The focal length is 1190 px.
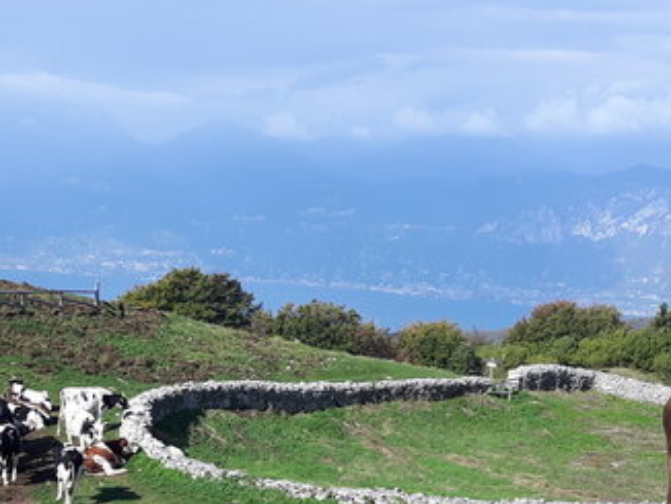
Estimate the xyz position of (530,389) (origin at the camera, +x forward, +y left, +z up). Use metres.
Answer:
(53.24, -8.65, -6.22)

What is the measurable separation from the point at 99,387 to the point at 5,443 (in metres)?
9.25

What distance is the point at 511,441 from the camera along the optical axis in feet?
140

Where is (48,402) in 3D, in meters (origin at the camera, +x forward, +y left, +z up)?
(34.64, 8.56, -4.48)

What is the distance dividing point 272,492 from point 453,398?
2032cm

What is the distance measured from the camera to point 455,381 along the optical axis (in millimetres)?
48240

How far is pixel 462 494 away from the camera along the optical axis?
32.7 m

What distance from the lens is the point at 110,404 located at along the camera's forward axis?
34.1 metres

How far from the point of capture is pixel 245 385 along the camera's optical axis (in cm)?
4032

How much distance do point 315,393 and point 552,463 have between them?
28.3 ft

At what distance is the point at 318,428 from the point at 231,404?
3.05 meters

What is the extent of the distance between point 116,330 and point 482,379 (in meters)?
15.8

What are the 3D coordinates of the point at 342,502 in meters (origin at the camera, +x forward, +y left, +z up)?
(27.77, -0.17, -5.97)

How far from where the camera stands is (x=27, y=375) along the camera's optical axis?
131 ft

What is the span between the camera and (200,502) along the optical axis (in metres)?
27.3

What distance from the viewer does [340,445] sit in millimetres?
38164

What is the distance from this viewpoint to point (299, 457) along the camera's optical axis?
35.9 metres
